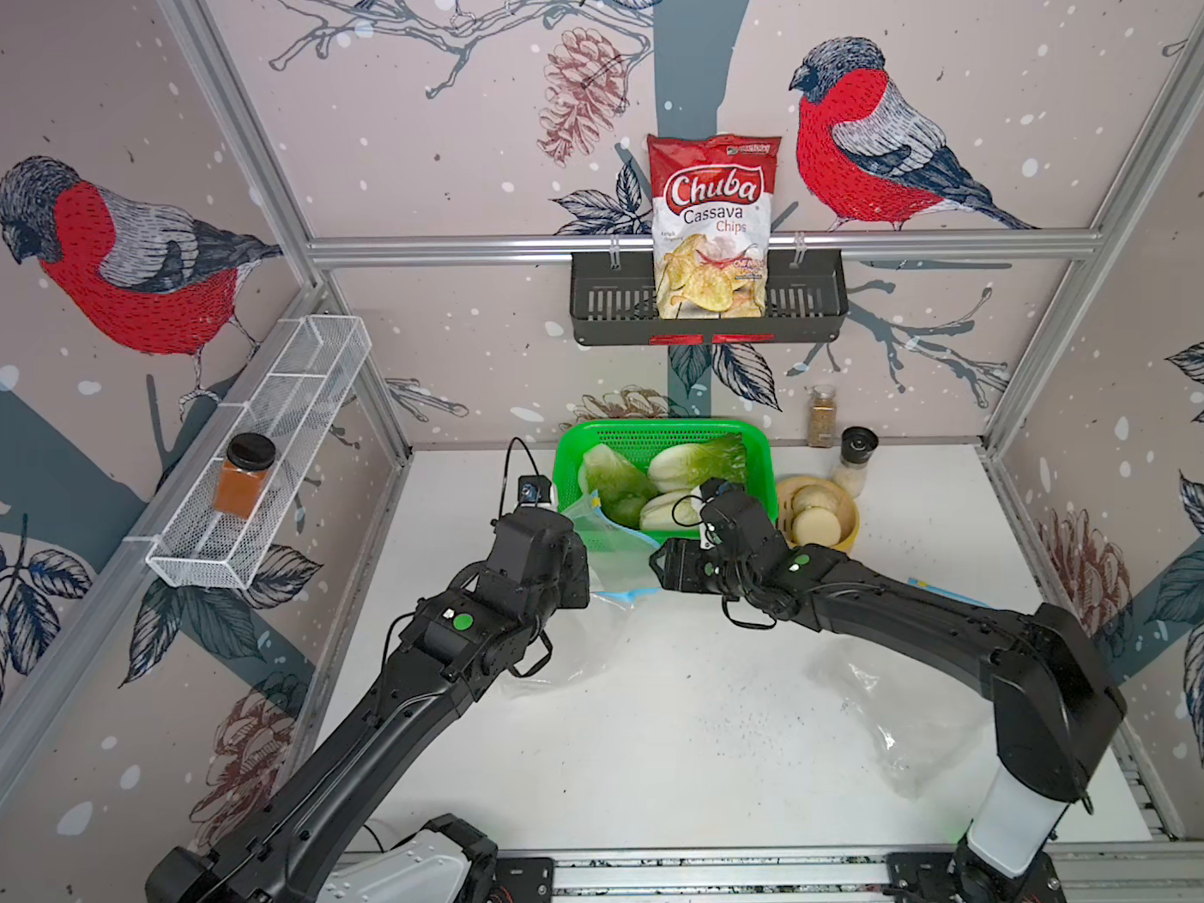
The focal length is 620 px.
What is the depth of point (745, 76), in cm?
81.8
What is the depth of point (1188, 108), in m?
0.79
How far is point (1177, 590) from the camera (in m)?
0.84
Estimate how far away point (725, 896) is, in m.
0.75
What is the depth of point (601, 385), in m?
1.20
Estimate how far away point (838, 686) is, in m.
0.90
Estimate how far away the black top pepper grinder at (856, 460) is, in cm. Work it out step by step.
Actual span ≈ 12.6 cm
Edge pixels: (853, 495), (860, 425)
Span in the image = √((860 − 853)² + (495 − 425)²) = 70 px
Depth = focal length × actual span / span in the image = 620 × 12.6 / 70 = 111.6 cm
